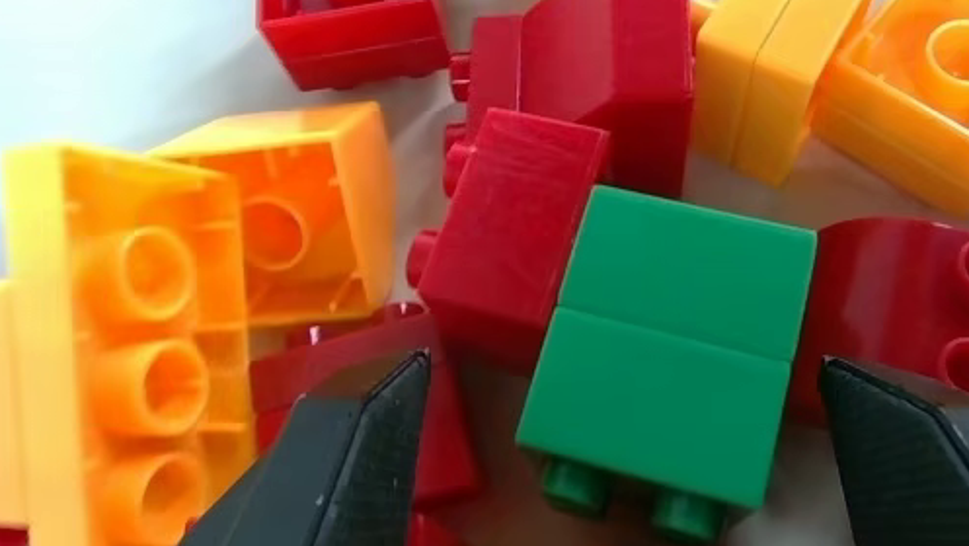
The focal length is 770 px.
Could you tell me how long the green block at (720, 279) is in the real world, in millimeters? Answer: It's about 30 mm long.
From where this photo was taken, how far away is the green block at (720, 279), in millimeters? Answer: Estimated at 98 mm.
